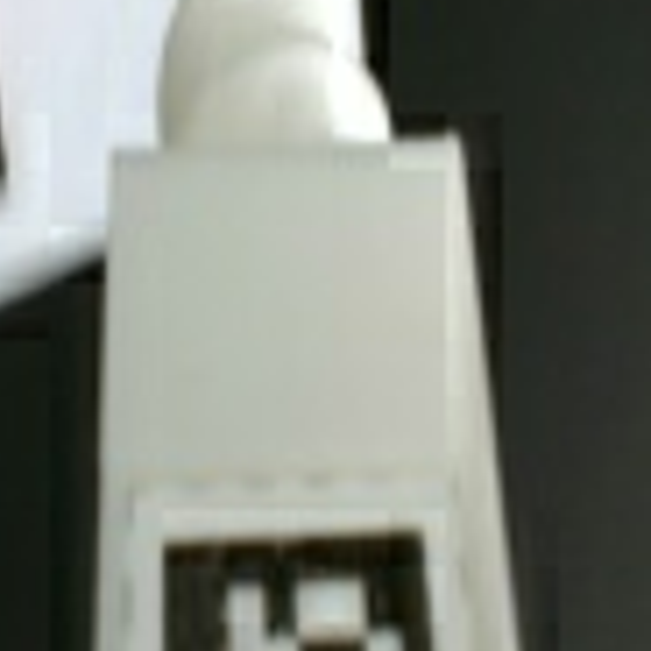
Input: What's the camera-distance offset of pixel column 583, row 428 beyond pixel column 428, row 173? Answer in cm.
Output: 10.9 cm more distance.
